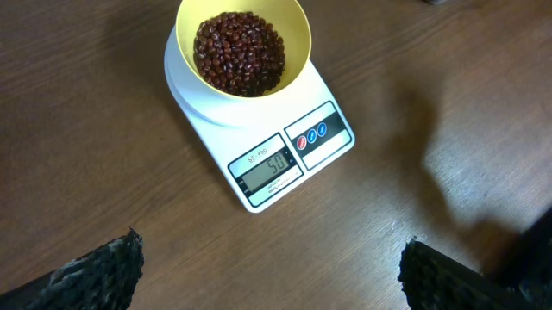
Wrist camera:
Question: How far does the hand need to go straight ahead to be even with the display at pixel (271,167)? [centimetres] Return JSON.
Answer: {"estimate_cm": 19.8}

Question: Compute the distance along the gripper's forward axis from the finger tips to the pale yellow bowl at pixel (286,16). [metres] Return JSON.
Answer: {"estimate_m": 0.238}

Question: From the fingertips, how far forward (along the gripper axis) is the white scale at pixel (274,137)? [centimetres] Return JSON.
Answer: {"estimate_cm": 21.3}

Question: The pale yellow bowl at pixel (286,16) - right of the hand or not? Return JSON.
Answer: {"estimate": true}

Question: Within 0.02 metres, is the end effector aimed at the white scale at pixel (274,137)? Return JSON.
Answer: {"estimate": false}

